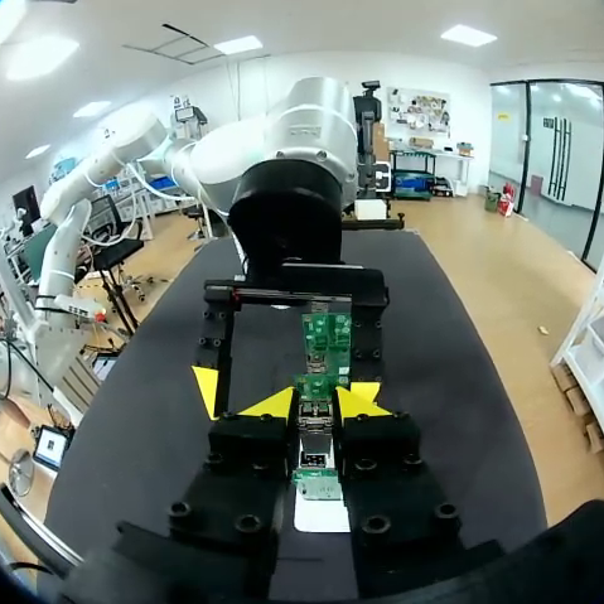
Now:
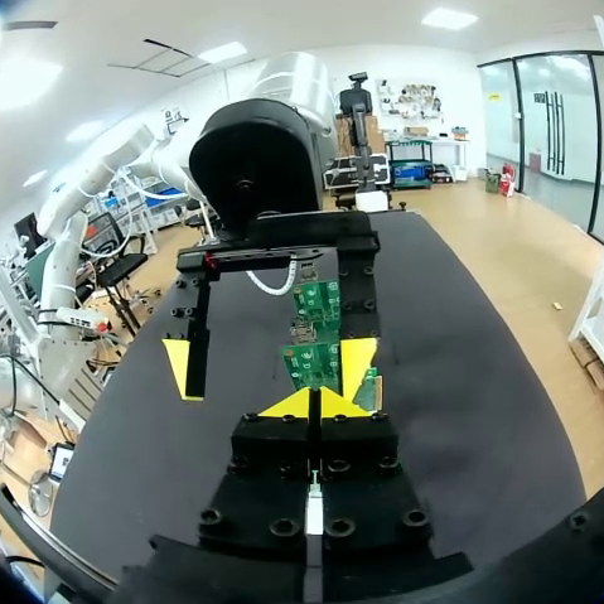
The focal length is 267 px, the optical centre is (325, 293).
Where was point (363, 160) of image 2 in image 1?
[367, 168]
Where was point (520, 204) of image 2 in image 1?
[516, 225]
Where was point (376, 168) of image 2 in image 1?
[378, 176]
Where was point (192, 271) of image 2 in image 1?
[219, 304]
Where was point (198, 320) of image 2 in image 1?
[225, 351]
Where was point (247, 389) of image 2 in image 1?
[248, 396]
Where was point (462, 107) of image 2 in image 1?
[469, 124]
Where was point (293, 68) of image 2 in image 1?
[320, 100]
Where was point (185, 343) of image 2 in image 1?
[215, 372]
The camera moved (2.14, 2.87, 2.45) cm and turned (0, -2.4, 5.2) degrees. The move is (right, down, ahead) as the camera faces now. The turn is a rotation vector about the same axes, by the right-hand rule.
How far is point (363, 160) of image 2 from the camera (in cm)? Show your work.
Match in image 1: (367, 168)
Lens distortion: too large to triangulate
Estimated depth ≈ 222.8 cm
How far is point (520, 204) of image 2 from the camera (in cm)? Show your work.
Match in image 1: (516, 225)
Lens distortion: too large to triangulate
Estimated depth ≈ 264.7 cm
